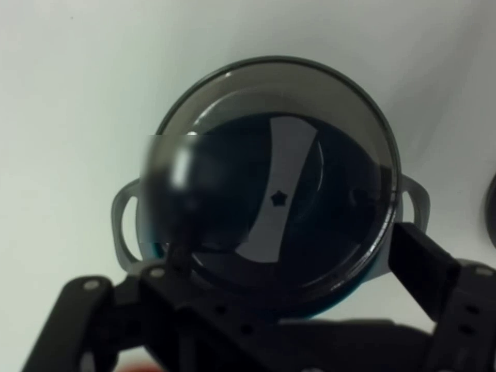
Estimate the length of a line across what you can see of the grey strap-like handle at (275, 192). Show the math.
Real size ≈ 6.4 cm
Edges: (257, 261), (295, 117)
Apparent size = √((295 - 257)² + (261 - 117)²) = 149 px
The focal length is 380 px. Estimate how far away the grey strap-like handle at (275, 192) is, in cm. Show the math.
Distance from the camera = focal length × real size / apparent size = 380 × 6.4 / 149 = 16.3 cm
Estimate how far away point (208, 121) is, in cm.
15.9
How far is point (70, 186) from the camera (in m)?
0.257
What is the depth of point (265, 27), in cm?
22.1
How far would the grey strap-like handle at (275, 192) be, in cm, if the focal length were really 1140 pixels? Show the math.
Distance from the camera = focal length × real size / apparent size = 1140 × 6.4 / 149 = 49.0 cm
